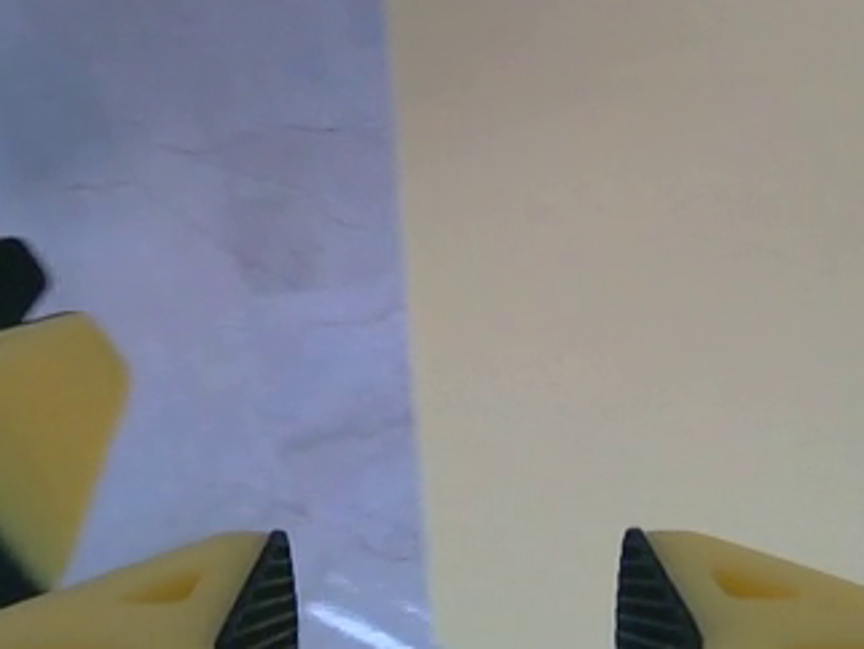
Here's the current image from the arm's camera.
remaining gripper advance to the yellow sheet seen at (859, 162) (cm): 10.6
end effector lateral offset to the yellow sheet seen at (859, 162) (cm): right 7.5
